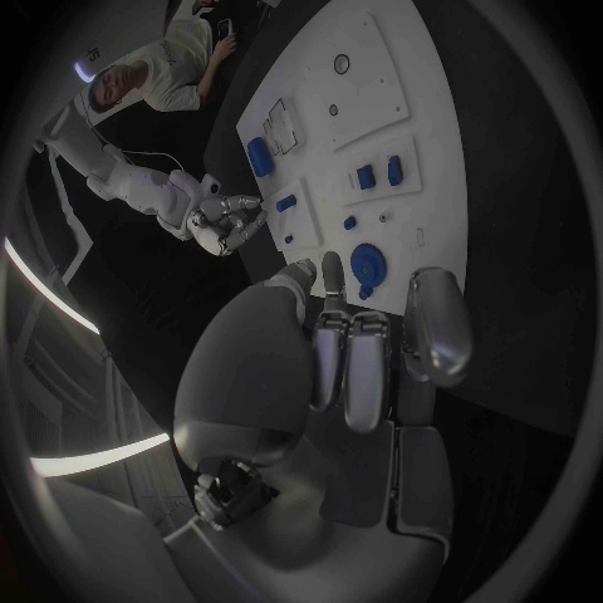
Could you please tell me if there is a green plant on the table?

No, there is no green plant on the table.

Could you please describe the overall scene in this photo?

A robotic hand with metallic fingers is in the foreground, reaching toward a white table that holds several blue parts and pale boards. Another robotic arm and hand extend in from the left, and a person in a light T-shirt is at the upper left. The surroundings are mostly dark, with bright strips of light on the left.

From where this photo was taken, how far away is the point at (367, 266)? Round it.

Approximately 0.24m

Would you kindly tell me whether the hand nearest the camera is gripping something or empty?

It looks empty.

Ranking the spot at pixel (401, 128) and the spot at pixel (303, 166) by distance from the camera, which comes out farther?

The spot at pixel (303, 166)

